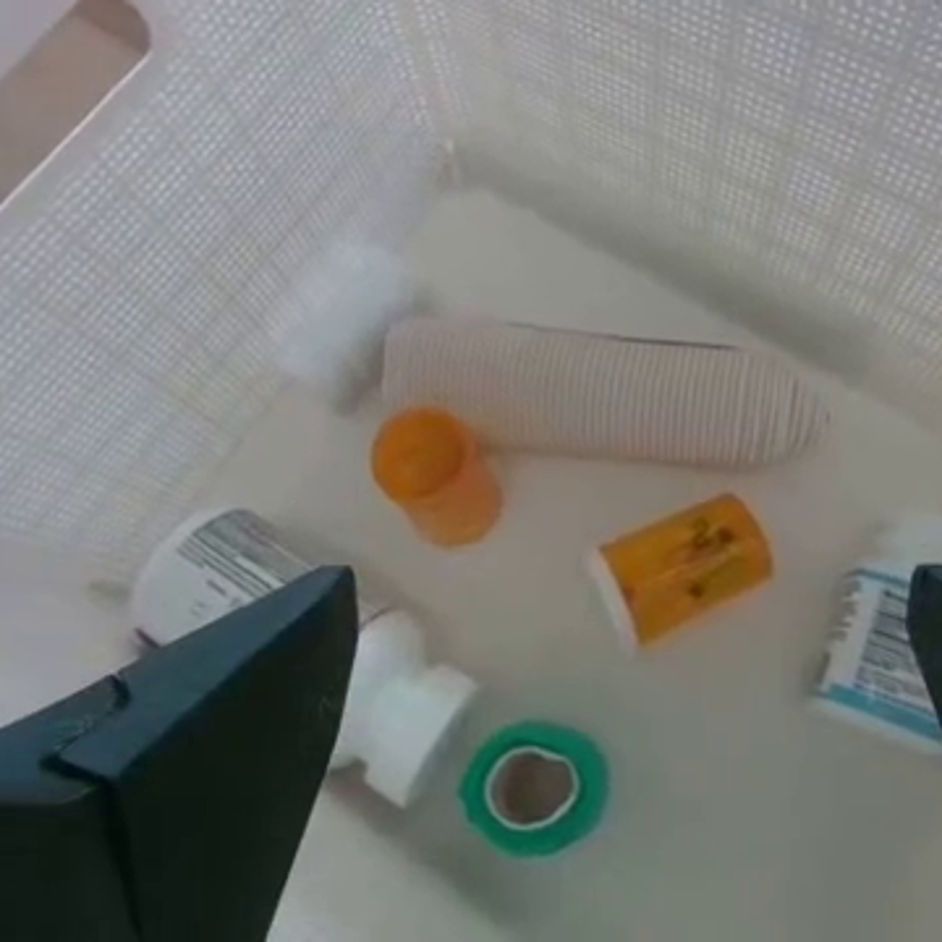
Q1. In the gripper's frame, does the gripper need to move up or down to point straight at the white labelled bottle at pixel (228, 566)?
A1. Move the gripper down.

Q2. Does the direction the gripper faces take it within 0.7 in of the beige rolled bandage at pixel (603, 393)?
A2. Nope

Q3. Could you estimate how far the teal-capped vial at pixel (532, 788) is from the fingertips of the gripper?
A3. I estimate 23.6 cm.

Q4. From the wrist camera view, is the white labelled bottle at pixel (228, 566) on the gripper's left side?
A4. Yep

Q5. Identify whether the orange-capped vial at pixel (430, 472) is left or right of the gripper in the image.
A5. Left, as far as I can tell.

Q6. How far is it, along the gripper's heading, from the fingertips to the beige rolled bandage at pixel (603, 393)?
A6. Still 26.3 cm.

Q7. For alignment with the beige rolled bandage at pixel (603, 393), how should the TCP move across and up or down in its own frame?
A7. Move 0.1 cm to the left and 4.3 cm down.

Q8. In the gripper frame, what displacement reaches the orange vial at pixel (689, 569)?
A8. In gripper coordinates, the offset from the fingertips to the orange vial at pixel (689, 569) is 3.3 cm to the right, 10.0 cm down and 21.0 cm forward.

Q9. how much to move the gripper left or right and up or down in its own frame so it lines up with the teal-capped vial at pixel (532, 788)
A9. In gripper coordinates, pointing the fingers straight at the teal-capped vial at pixel (532, 788) calls for a shift of 2.8 cm to the left and 16.9 cm down.

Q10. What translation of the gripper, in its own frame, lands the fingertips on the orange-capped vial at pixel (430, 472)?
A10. Using the gripper's own axes, the move from the fingertips to the orange-capped vial at pixel (430, 472) is 7.1 cm to the left, 6.6 cm down and 22.7 cm forward.

